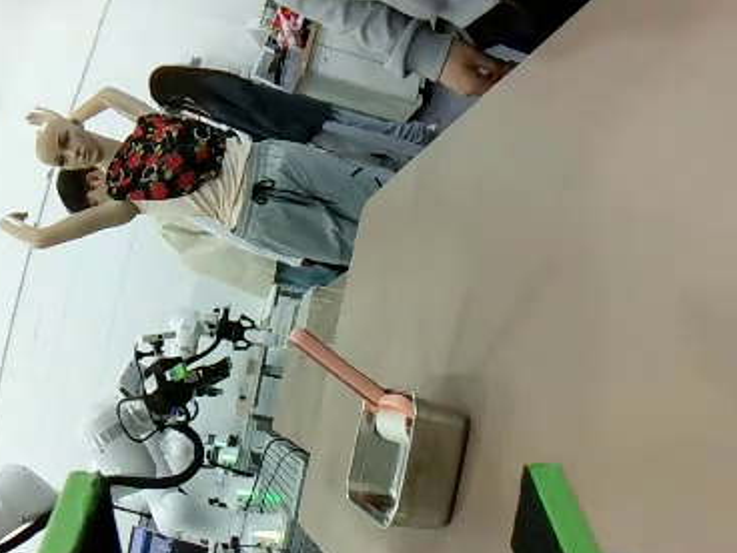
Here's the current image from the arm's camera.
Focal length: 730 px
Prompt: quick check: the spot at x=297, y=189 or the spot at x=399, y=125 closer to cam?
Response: the spot at x=297, y=189

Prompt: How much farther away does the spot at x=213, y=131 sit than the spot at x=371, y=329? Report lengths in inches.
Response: about 41.6 in

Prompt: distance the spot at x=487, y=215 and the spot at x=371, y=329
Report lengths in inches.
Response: about 15.1 in

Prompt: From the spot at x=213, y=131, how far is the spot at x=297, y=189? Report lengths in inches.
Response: about 14.2 in

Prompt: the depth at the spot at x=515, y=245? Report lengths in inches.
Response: about 25.1 in

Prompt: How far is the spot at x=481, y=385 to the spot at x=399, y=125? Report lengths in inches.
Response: about 166.5 in

